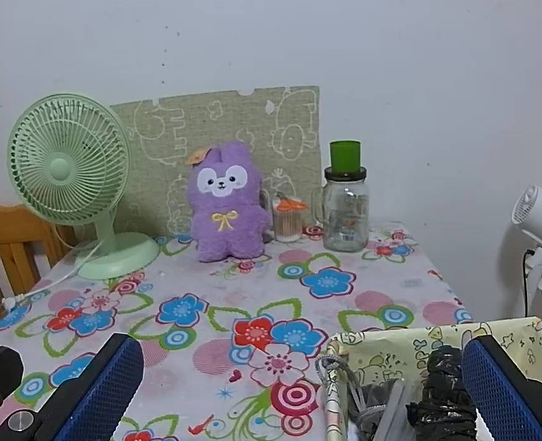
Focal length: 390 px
The point at (306, 10) — depth?
A. 14.3 inches
B. 25.6 inches
C. 45.7 inches
Answer: B. 25.6 inches
Along the viewing direction, how far away is the point at (272, 160)?
A. 44.5 inches
B. 29.7 inches
C. 19.8 inches
Answer: B. 29.7 inches
How much farther than the point at (432, 371) is the point at (453, 32) from the camera?
A. 16.0 inches
B. 32.2 inches
Answer: A. 16.0 inches
From where this photo was taken, how far away is the point at (478, 235)?
A. 61.4 inches
B. 31.4 inches
Answer: B. 31.4 inches
Estimate, in the real 3D scene, the distance from the point at (453, 206) to the point at (306, 10).
A. 20.1 inches
B. 14.2 inches
Answer: A. 20.1 inches
What's the range from the camera to the point at (435, 22)?
A. 25.4 inches
B. 47.5 inches
Answer: A. 25.4 inches
More than 50 inches between the camera and the point at (453, 206)?
A. Yes
B. No
Answer: B. No
